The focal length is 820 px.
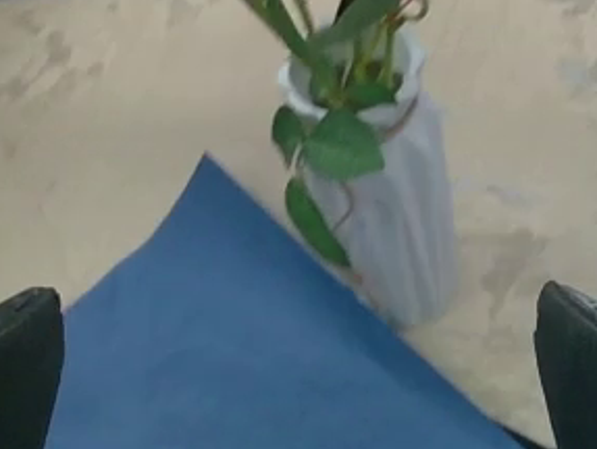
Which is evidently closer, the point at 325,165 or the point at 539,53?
the point at 325,165

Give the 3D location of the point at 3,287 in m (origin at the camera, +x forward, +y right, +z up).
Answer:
(0.658, -0.237, -0.051)

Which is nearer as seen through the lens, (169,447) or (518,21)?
(169,447)

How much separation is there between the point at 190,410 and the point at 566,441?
0.468 m

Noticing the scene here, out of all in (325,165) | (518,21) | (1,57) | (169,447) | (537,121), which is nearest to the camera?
(325,165)

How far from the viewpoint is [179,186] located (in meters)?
0.673

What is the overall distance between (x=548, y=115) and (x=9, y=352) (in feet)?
1.878

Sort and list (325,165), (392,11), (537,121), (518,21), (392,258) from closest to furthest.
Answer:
1. (392,11)
2. (325,165)
3. (392,258)
4. (537,121)
5. (518,21)

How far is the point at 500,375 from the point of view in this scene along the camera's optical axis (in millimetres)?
542

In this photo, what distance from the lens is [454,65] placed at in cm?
67.6

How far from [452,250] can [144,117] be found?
12.70 inches

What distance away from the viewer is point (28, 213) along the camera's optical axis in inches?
27.23

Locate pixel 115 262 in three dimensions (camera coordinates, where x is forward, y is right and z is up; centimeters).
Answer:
(64.9, -14.5, -3.0)

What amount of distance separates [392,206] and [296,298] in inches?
7.30

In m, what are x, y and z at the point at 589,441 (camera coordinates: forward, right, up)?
(0.122, 0.043, -0.032)

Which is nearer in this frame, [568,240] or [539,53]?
[568,240]

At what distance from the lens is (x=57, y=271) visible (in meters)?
0.656

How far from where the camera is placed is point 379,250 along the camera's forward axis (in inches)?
18.35

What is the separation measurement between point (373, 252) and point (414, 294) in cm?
6.9

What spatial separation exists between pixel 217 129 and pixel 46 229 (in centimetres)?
16.4

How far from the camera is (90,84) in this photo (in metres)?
0.750

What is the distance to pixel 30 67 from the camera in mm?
777

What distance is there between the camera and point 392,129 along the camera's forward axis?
391mm
